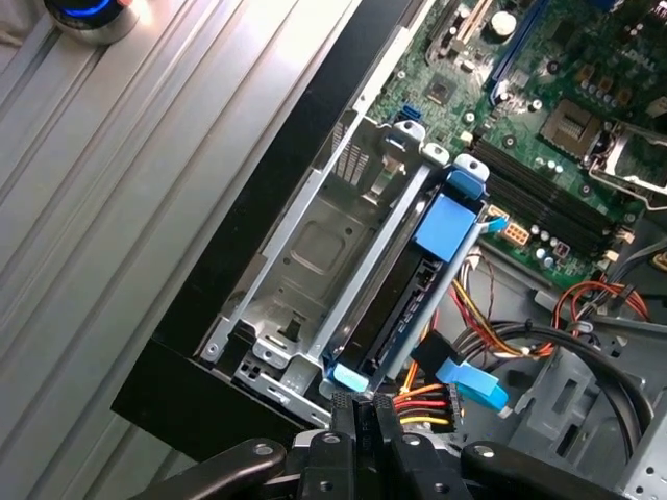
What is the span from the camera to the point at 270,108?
355 millimetres

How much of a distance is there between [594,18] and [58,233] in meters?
0.491

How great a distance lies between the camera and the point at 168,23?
0.355 metres

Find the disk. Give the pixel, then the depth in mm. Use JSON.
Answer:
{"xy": [402, 303], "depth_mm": 196}

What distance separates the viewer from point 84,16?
1.070 ft

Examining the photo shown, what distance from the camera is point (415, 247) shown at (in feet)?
0.648

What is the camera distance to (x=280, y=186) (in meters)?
0.175

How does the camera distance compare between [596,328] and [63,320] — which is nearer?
[596,328]

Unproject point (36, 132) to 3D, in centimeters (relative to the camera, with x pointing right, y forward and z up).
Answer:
(-25.2, 34.7, 10.4)

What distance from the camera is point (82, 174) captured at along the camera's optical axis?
0.348m

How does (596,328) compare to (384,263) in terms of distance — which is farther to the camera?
(596,328)

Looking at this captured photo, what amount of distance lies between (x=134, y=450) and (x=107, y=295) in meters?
0.131

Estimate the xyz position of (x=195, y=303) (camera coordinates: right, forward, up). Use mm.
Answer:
(-57, 172, -20)

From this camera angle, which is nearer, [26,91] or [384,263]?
[384,263]

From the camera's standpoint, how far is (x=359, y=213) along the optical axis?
0.349 metres

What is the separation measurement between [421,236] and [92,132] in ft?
1.010

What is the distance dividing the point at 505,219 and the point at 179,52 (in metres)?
0.310

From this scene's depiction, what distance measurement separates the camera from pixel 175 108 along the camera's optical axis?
35.3cm

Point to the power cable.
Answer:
(422, 401)
